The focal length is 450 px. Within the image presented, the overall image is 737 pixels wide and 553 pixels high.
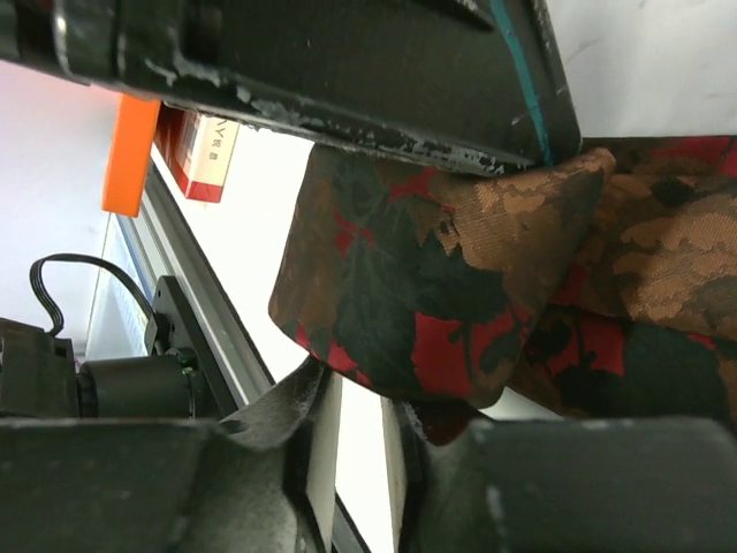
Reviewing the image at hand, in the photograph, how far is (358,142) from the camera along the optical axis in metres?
0.06

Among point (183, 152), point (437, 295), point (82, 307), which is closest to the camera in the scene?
point (437, 295)

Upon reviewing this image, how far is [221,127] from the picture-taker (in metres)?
0.27

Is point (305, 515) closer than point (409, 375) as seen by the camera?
Yes

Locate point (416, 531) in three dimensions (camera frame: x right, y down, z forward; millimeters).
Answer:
(7, 37, 65)

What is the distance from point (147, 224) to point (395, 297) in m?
0.38

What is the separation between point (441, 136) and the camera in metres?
0.07

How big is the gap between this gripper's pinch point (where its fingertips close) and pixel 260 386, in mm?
120

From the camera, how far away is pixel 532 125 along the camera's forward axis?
82 mm

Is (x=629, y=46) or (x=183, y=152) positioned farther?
(x=183, y=152)

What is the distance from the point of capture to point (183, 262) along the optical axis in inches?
13.35

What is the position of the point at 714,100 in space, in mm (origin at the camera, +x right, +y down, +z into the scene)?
(76, -39, 97)

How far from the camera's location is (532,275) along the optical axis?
0.09 m

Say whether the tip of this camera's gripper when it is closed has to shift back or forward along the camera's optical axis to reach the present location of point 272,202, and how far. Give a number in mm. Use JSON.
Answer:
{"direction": "forward", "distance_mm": 91}

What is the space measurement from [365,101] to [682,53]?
0.09 metres

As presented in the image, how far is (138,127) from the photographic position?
0.845 feet

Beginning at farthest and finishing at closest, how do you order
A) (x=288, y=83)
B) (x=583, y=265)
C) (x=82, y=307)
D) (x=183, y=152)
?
(x=82, y=307)
(x=183, y=152)
(x=583, y=265)
(x=288, y=83)

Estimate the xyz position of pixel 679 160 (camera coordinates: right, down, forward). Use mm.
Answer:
(68, -25, 97)

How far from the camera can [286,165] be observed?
22.9 centimetres

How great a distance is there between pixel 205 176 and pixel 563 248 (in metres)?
0.24

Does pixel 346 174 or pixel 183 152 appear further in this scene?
pixel 183 152

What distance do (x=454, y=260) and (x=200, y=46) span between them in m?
0.05

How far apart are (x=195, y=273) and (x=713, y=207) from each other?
11.94 inches

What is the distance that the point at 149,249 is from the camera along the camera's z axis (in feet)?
1.30

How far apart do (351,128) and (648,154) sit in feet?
0.26

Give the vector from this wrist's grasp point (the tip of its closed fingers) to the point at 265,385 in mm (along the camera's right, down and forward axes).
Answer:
(-53, 38, 95)

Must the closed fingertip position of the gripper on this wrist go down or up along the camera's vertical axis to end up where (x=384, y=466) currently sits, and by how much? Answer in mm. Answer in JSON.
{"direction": "down", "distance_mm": 51}
